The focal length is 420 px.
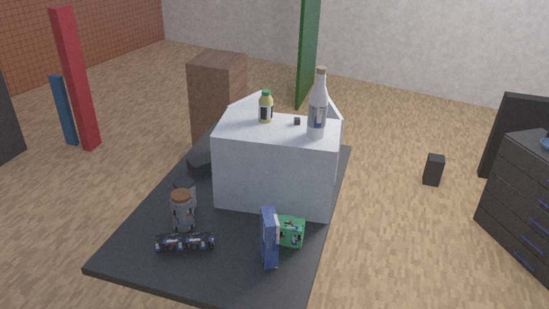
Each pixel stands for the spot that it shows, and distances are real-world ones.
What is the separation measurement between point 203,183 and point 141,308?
2.997ft

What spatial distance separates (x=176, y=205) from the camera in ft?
4.278

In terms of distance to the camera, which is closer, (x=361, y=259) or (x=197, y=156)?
(x=197, y=156)

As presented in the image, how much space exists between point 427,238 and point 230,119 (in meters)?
1.722

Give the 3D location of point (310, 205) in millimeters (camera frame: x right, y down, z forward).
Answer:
(121, 170, 1400)

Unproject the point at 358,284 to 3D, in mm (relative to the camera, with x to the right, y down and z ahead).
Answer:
(458, 707, 2261)

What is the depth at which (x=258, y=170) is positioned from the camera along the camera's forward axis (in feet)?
4.469

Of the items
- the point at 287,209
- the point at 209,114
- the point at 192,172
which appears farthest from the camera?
the point at 209,114

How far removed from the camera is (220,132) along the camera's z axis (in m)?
1.355

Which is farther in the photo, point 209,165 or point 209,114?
point 209,114

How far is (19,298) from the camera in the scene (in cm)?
211.9

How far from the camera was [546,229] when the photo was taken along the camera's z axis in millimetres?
2217

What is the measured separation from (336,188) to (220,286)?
2.030 feet

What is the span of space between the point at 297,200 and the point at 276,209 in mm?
86

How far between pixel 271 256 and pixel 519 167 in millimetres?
1782

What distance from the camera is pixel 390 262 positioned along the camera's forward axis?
7.900 feet

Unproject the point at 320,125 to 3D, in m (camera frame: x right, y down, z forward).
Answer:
(0.145, -0.090, 1.308)

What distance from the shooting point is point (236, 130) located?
136.6 centimetres

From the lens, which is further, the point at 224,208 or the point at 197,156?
the point at 197,156

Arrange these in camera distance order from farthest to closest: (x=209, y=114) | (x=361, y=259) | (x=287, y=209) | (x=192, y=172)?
(x=209, y=114), (x=361, y=259), (x=192, y=172), (x=287, y=209)

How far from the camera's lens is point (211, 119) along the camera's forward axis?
9.389ft

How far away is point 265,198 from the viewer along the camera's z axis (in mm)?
1419

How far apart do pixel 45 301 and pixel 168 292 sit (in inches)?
52.25
